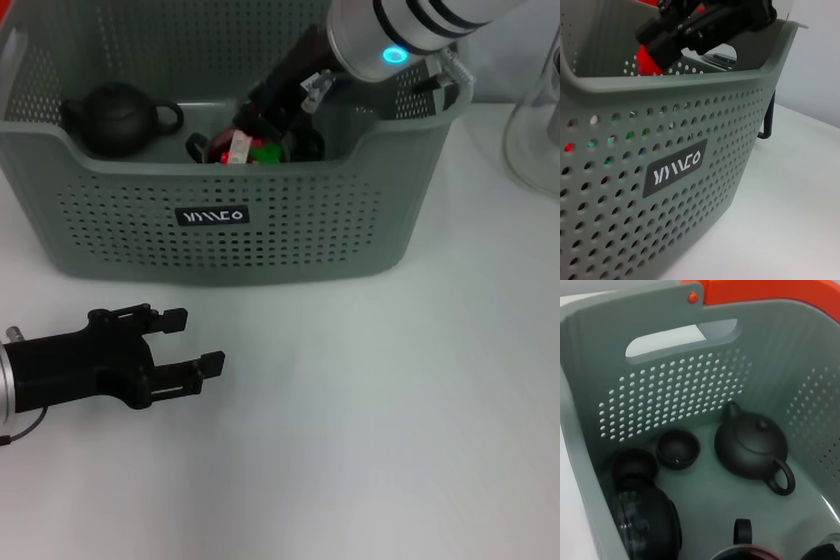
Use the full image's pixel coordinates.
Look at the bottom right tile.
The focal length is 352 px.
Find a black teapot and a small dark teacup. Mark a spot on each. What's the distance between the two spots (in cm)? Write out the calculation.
Black teapot: pixel (751, 446), depth ≈ 36.8 cm
Small dark teacup: pixel (678, 449), depth ≈ 39.4 cm
Gap in the image plane ≈ 7.7 cm
Depth gap = 39.4 - 36.8 = 2.6 cm
Straight-line distance = √(gap in the image plane² + depth gap²) = √(7.7² + 2.6²) = 8.1 cm
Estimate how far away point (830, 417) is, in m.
0.358
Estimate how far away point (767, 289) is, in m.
0.318
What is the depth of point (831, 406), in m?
0.353
